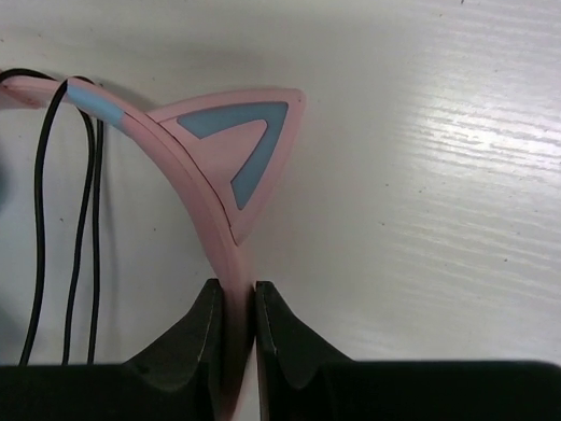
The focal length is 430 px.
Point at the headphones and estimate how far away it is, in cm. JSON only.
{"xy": [220, 146], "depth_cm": 13.1}
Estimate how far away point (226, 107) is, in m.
0.131
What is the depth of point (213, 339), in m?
0.094
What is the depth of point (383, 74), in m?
0.143
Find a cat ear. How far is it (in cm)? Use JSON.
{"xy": [236, 134], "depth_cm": 13.0}
